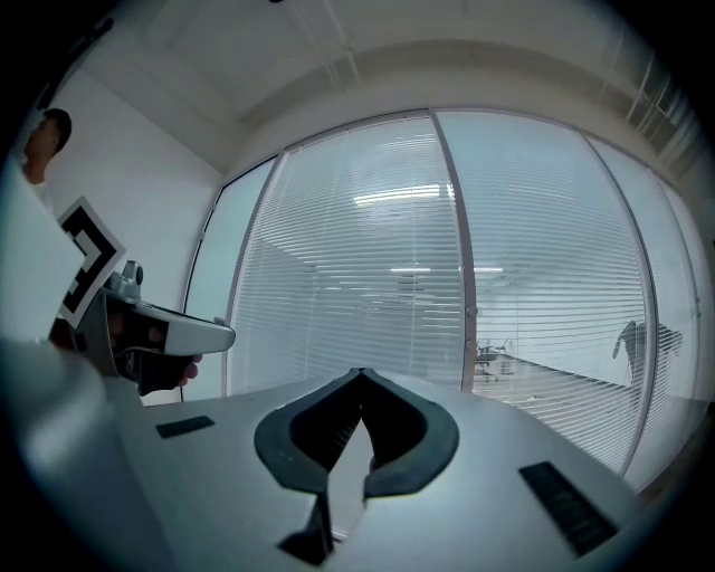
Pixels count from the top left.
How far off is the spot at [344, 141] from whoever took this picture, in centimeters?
Approximately 88.3 cm.
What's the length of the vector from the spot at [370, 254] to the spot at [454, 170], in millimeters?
Approximately 514 mm.
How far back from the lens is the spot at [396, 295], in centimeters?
Approximately 54.2 cm.
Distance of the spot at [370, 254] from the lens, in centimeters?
Approximately 60.8 cm.
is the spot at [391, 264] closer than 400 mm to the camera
No.
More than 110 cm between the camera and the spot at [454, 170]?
No.
